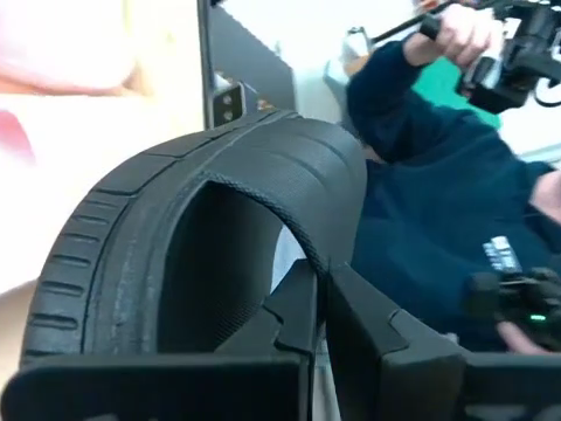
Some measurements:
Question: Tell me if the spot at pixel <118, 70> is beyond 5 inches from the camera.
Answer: Yes.

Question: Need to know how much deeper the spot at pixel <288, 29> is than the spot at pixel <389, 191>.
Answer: The spot at pixel <288, 29> is farther by 68.2 inches.

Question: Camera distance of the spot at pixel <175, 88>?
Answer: 15.2 inches or so.

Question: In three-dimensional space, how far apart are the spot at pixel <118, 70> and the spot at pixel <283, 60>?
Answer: Around 91.3 inches, point to point.

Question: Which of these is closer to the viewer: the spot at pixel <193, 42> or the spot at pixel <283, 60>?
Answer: Looks like the spot at pixel <193, 42>.

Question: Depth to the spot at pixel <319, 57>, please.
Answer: Depth: 116.8 inches.

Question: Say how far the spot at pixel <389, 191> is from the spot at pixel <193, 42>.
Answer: About 22.9 inches.

